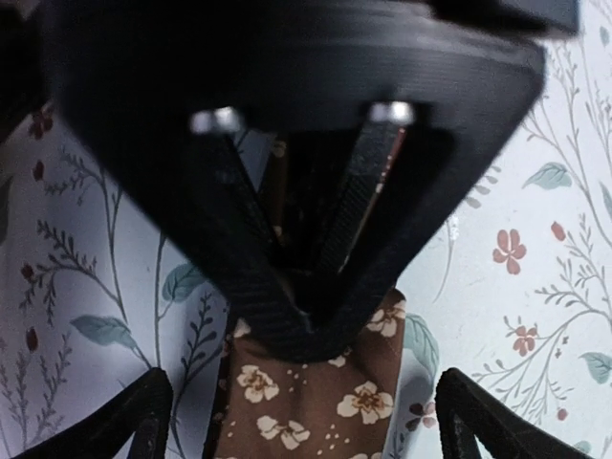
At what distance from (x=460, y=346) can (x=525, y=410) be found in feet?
0.160

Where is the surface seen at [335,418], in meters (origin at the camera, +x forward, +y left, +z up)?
(0.069, -0.008, -0.046)

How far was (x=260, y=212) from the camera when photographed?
0.079 metres

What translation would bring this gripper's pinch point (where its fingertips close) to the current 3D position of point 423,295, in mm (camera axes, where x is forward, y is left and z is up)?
(9, -40, 28)

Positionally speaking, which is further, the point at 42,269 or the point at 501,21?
the point at 42,269

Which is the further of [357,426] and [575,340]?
[575,340]

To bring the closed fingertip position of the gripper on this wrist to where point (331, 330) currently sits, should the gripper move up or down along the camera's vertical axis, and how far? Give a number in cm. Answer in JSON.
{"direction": "up", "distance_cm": 2.9}

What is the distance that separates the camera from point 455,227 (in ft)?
0.348

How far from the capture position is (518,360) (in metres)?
0.100

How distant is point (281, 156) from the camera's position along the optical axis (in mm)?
104

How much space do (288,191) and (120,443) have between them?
88mm

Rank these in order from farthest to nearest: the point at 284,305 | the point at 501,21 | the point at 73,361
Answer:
the point at 73,361 → the point at 284,305 → the point at 501,21

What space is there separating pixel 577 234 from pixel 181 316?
16.2 centimetres

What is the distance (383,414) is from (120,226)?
0.332 ft

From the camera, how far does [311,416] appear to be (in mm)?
69

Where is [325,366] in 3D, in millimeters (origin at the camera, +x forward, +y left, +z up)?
(75, -6, -35)

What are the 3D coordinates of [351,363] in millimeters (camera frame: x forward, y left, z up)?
(76, -12, -35)

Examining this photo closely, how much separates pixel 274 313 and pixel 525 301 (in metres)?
0.100

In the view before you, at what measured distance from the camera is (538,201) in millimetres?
108

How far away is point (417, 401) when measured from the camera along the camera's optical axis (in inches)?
3.84

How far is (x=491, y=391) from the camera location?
98 mm

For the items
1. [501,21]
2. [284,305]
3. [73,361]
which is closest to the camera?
[501,21]

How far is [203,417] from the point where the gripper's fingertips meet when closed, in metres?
0.037

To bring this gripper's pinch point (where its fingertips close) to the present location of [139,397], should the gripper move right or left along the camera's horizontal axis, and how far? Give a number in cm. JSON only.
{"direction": "left", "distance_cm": 4.6}

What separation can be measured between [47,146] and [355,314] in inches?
5.33

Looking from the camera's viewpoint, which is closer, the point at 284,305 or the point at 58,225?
the point at 284,305

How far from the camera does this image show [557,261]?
0.105 metres
